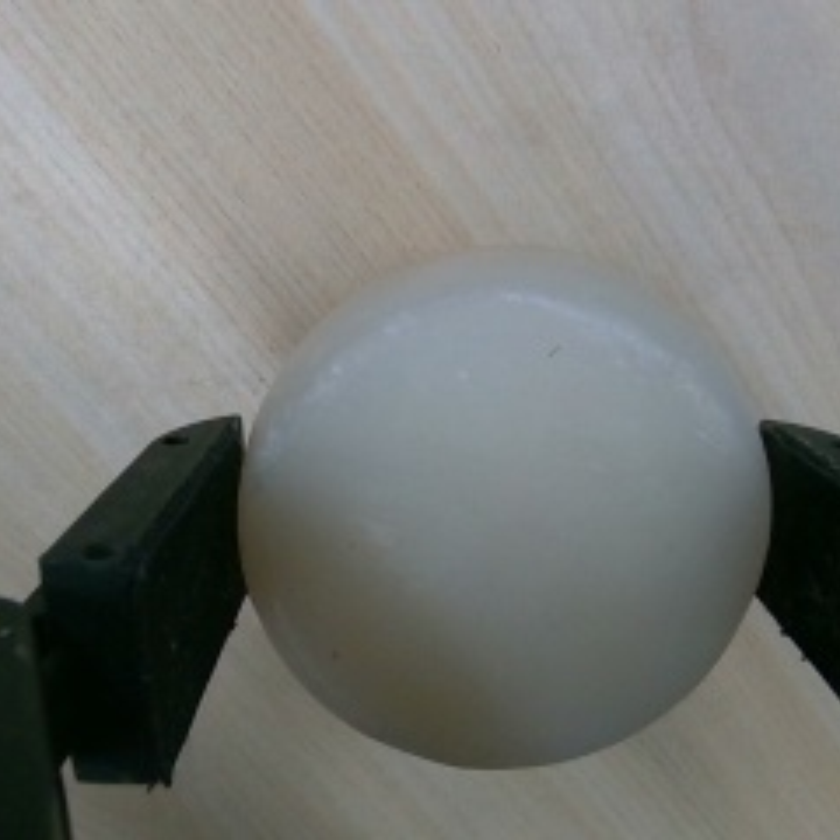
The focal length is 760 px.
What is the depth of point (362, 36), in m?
0.131
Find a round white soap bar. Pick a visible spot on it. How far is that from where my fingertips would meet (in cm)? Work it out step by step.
Where the fingertips would meet: at (489, 463), depth ≈ 11.2 cm
Round white soap bar: at (505, 491), depth ≈ 7.8 cm
Ahead = object depth − fingertip depth = 7.8 − 11.2 = -3.4 cm
Right of the fingertips ≈ -0.1 cm
Down from the fingertips ≈ 0.1 cm
Straight-line distance = √(ahead² + right² + down²) = √((-3.4)² + (-0.1)² + 0.1²) = 3.4 cm
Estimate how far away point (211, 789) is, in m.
0.163
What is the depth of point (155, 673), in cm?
6.7
